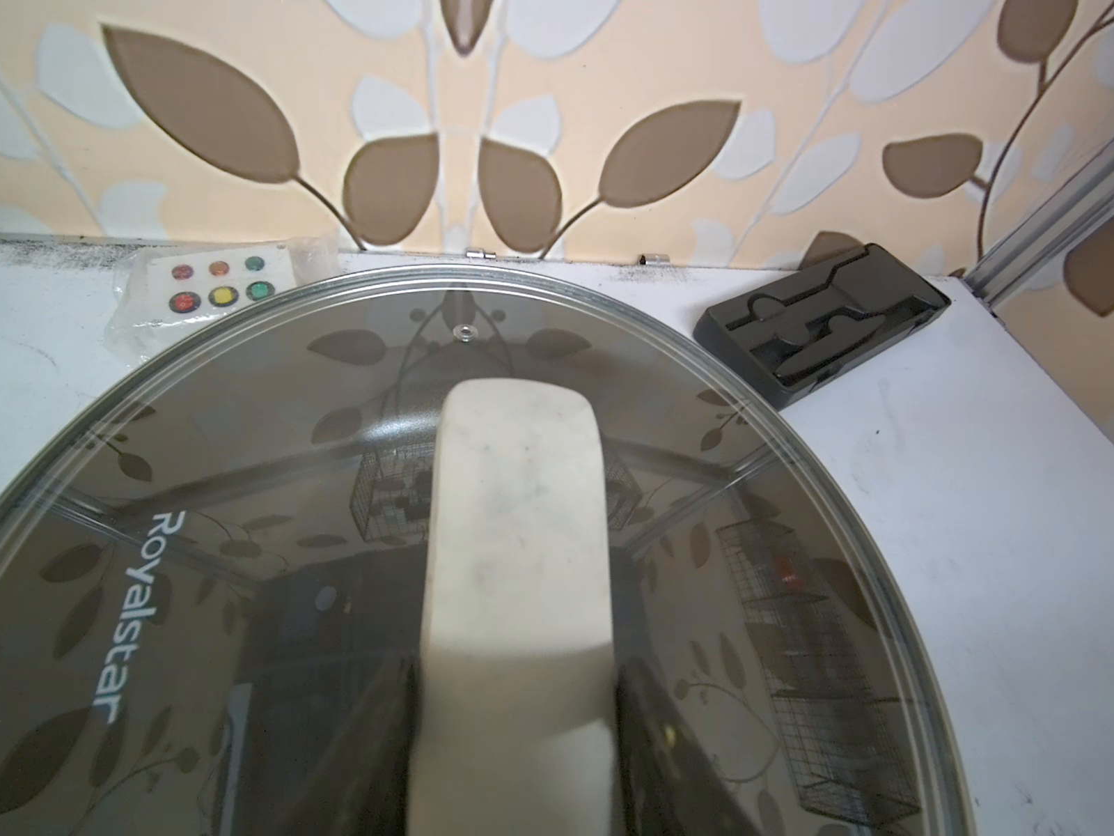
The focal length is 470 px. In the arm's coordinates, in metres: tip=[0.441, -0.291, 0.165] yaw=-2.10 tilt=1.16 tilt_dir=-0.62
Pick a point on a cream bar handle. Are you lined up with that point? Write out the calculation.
Cream bar handle: at (517, 507)
Where the gripper would land if lowered straight down: (518, 679)
Gap right in the image ≈ -0.004 m
Gap up in the image ≈ 0.028 m
Image right, in the arm's axes = (cos(yaw), sin(yaw)) = (cos(-2.10), sin(-2.10)) = (-0.505, -0.863)
Image up, in the arm's axes = (-sin(yaw), cos(yaw)) = (0.863, -0.505)
Move = gap right · image right + gap up · image up = -0.004 · (-0.505, -0.863) + 0.028 · (0.863, -0.505) = (0.026, -0.011) m
Target = tip + move = (0.441, -0.291) + (0.026, -0.011) = (0.467, -0.302) m
Length of the move = √(0.026² + (-0.011)²) = 0.028 m
Lined up (within 0.02 m)? 0.028 ≥ 0.02, so no
